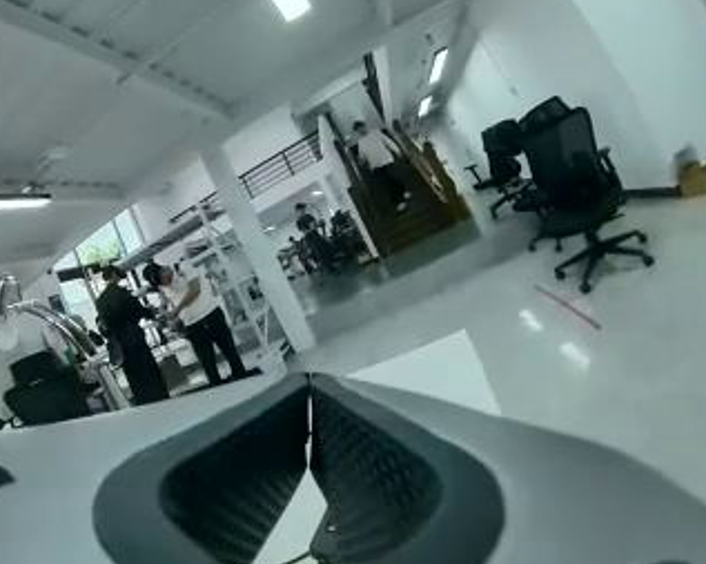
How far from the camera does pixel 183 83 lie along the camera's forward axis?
7.931ft

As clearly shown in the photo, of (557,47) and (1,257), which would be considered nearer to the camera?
(557,47)

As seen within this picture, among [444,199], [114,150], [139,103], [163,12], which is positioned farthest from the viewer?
[444,199]

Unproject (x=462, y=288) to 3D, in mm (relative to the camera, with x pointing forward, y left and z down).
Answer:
(3059, -987, 76)

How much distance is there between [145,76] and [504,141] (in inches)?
154.13

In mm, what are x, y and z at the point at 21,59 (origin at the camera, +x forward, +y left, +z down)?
(1194, 2063, -1299)

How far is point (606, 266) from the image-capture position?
6.566 ft

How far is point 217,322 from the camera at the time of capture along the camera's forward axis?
9.865ft

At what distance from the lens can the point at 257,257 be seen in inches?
141.76

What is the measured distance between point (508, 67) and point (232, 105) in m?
3.279

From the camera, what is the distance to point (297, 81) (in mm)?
3070

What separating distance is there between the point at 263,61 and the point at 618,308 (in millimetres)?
3381

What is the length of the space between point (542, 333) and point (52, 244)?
5.827 metres

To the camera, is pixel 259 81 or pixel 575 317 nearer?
pixel 575 317

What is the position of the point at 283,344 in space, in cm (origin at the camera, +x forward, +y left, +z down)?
(363.4, 73.4, 68.8)

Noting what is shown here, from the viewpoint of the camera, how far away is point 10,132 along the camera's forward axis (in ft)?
5.522

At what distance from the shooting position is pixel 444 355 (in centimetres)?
55.6

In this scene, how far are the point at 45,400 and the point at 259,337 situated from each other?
6.164 ft

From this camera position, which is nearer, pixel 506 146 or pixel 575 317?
pixel 575 317

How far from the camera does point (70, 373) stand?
1779 millimetres

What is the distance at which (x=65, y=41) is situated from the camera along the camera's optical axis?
120.0cm

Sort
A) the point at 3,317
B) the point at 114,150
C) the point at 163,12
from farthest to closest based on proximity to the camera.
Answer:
the point at 114,150 → the point at 163,12 → the point at 3,317

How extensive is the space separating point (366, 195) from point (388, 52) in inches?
85.20
